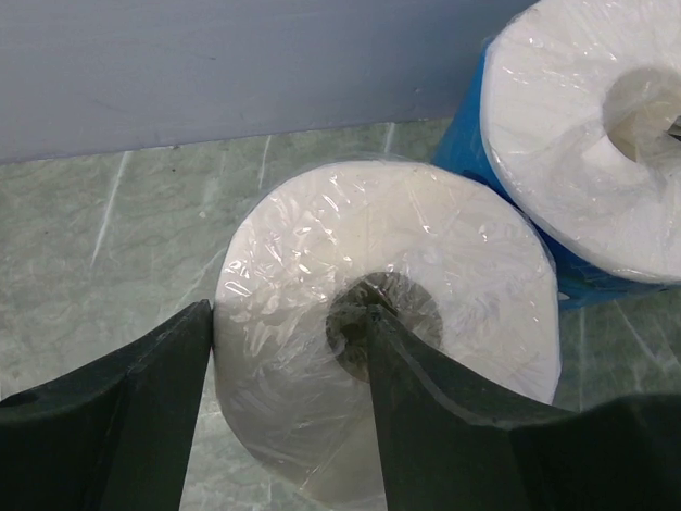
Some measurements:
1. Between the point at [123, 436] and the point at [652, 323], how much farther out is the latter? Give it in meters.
0.172 meters
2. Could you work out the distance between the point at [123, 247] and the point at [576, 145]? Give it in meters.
0.217 meters
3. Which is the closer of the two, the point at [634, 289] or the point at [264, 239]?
the point at [264, 239]
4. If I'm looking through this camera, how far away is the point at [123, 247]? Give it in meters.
0.249 meters
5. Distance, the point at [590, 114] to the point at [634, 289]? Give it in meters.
0.060 meters
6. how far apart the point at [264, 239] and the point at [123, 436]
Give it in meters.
0.074 meters
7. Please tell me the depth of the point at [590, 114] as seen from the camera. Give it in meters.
0.158 meters
